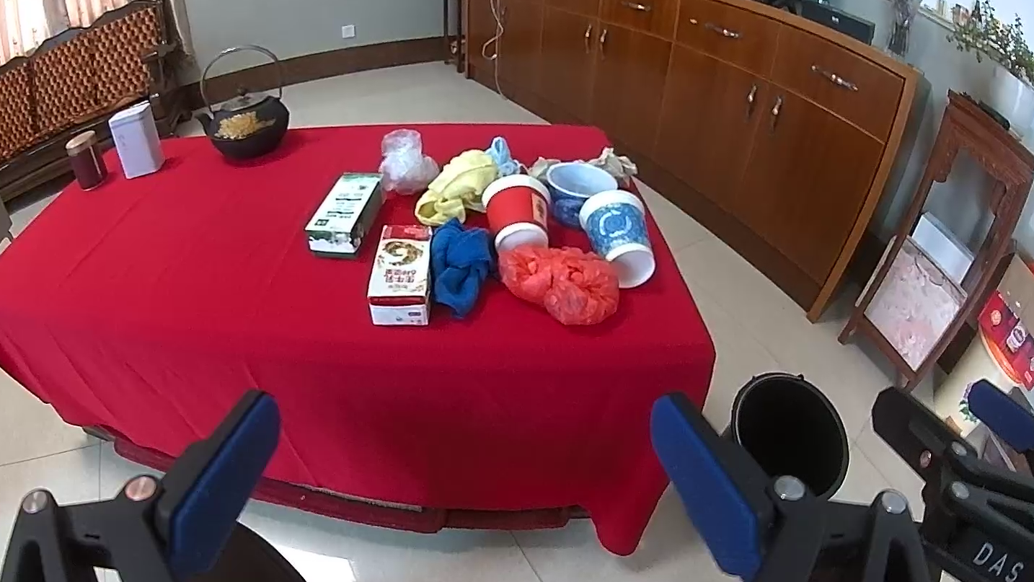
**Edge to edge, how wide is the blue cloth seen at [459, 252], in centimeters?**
Around 5.7 centimeters across.

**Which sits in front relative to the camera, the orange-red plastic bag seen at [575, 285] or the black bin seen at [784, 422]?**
It's the orange-red plastic bag.

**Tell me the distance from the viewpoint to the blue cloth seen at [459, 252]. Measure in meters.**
Approximately 0.407 meters.

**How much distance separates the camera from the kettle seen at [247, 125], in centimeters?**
The depth is 62.8 centimeters.

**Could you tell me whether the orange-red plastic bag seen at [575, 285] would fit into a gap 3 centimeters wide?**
No.

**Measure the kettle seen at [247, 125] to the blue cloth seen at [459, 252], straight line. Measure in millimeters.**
Around 460 millimeters, point to point.

